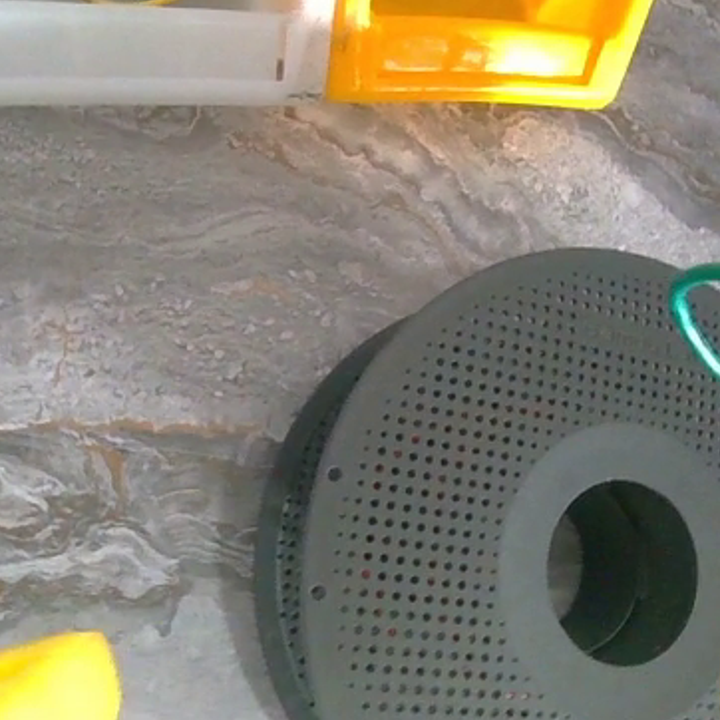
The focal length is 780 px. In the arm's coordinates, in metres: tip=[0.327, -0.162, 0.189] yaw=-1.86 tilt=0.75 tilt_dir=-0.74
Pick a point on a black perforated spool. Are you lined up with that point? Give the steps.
Black perforated spool: pixel (573, 551)
Where the gripper would land if lowered straight down: (215, 590)
Offset right in the picture: about 0.134 m
Offset up in the picture: about 0.012 m
Picture right, in the arm's axes = (cos(yaw), sin(yaw)) = (cos(-1.86), sin(-1.86)) = (-0.285, -0.958)
Picture up, in the arm's axes = (-sin(yaw), cos(yaw)) = (0.958, -0.285)
Move = offset right * picture right + offset up * picture up = 0.134 * (-0.285, -0.958) + 0.012 * (0.958, -0.285) = (-0.027, -0.132) m
Goal = tip + move = (0.327, -0.162) + (-0.027, -0.132) = (0.300, -0.294) m
Distance to move = sqrt((-0.027)^2 + (-0.132)^2) = 0.135 m
Lined up (within 0.02 m)? 0.135 >= 0.02, so no
